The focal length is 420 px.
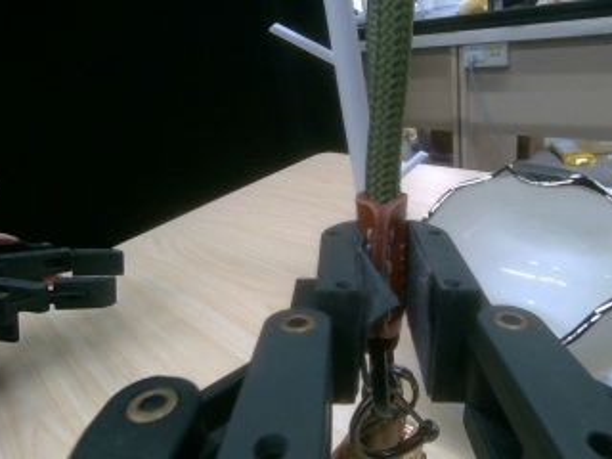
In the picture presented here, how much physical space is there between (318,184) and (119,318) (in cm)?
31.9

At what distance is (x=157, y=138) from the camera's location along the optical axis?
3.778 feet

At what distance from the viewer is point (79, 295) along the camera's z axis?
0.320 m

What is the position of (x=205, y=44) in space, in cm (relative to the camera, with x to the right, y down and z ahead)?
(-28.2, -52.5, 120.8)

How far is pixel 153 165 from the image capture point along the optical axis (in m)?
1.160

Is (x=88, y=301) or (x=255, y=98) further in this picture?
(x=255, y=98)

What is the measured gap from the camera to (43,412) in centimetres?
31.5

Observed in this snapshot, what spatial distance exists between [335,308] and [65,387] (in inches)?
13.36

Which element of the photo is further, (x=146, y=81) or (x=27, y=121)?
(x=146, y=81)

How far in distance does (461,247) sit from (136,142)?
103.1cm

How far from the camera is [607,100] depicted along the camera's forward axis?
4.279 feet

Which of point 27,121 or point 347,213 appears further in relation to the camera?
point 27,121

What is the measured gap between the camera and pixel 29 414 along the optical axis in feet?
1.036

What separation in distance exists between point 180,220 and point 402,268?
1.723 feet

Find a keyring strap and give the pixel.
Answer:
[385, 106]

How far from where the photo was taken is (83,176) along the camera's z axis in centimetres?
104.6

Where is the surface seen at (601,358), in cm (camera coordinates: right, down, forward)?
(13.6, 6.0, 17.9)

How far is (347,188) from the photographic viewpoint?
0.576 meters
